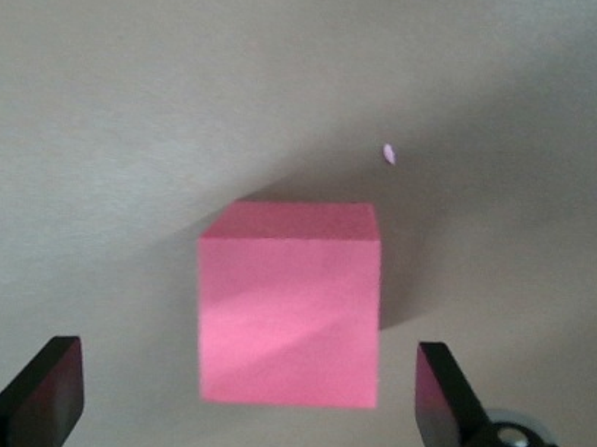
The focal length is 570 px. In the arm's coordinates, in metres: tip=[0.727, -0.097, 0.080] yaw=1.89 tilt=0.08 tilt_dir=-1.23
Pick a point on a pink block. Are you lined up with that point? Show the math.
Pink block: pixel (288, 270)
Spot straight below the gripper: (261, 335)
Error right in the image: about 0.010 m
Error up in the image: about 0.022 m
Image right, in the arm's axes = (cos(yaw), sin(yaw)) = (cos(1.89), sin(1.89)) = (-0.314, 0.949)
Image up, in the arm's axes = (-sin(yaw), cos(yaw)) = (-0.949, -0.314)
Move = error right * image right + error up * image up = 0.010 * (-0.314, 0.949) + 0.022 * (-0.949, -0.314) = (-0.024, 0.003) m
New position = tip + move = (0.727, -0.097) + (-0.024, 0.003) = (0.703, -0.094) m
Distance to move = sqrt((-0.024)^2 + 0.003^2) = 0.024 m
Lined up (within 0.02 m)? 0.024 >= 0.02, so no
